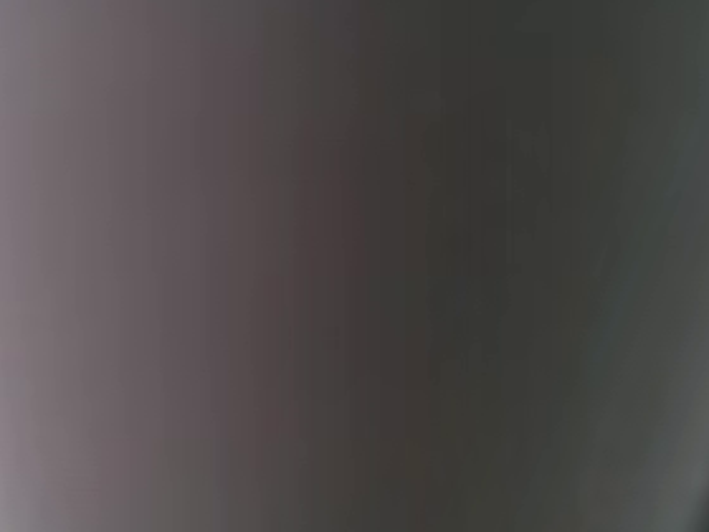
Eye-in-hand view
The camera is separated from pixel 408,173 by 4.9 cm.
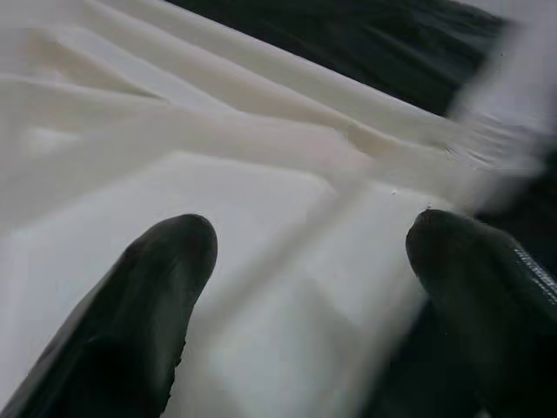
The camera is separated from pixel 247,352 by 12.6 cm.
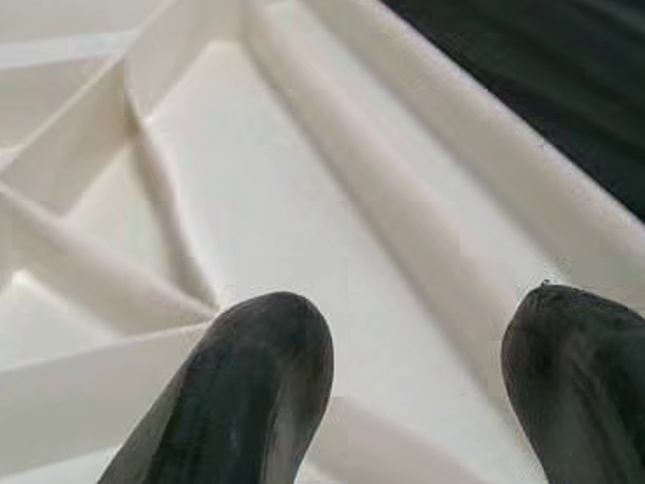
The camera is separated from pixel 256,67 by 27.4 cm.
